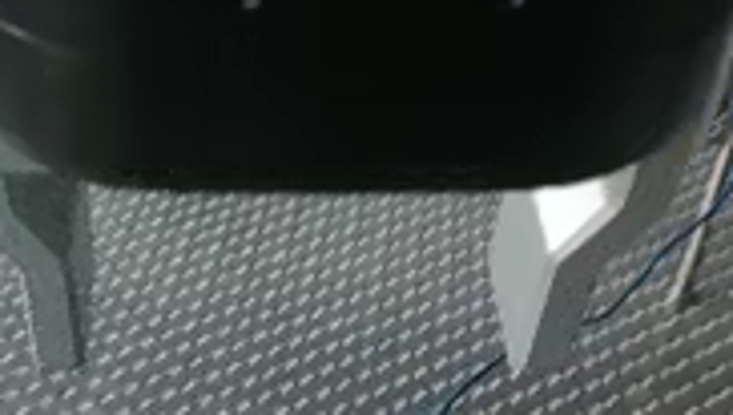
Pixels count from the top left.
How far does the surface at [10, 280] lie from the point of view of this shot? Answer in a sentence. From the lens, the surface at [10, 280] is about 69.3 centimeters away.
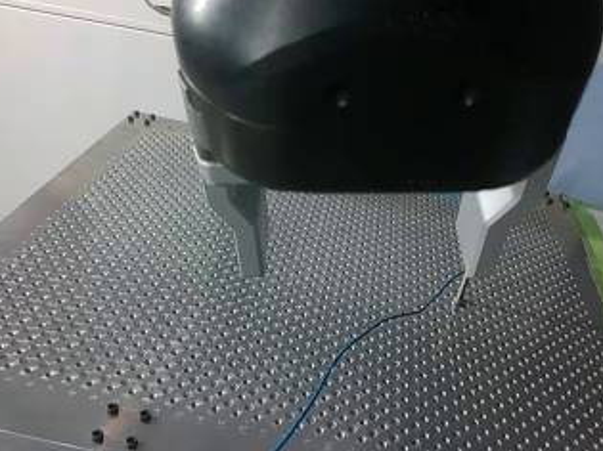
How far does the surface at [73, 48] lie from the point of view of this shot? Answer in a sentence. From the lens, the surface at [73, 48] is about 155.9 centimeters away.
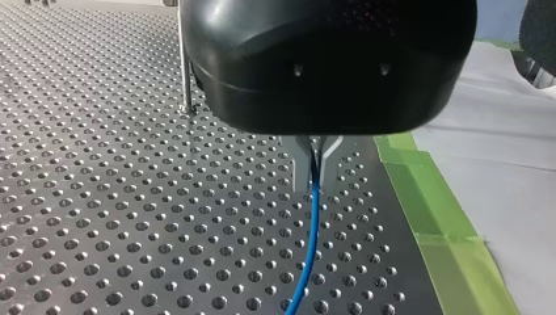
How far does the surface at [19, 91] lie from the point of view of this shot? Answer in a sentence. From the lens, the surface at [19, 91] is about 42.4 centimeters away.
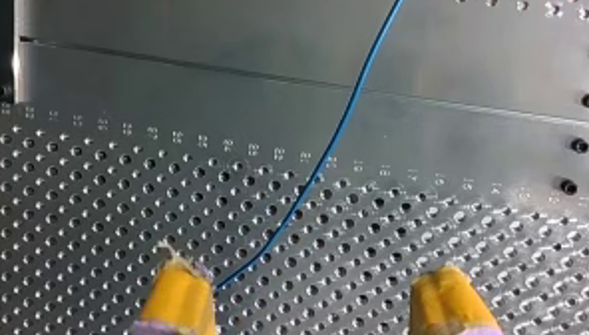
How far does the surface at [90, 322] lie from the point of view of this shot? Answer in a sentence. From the lens, the surface at [90, 322] is about 51.0 centimeters away.
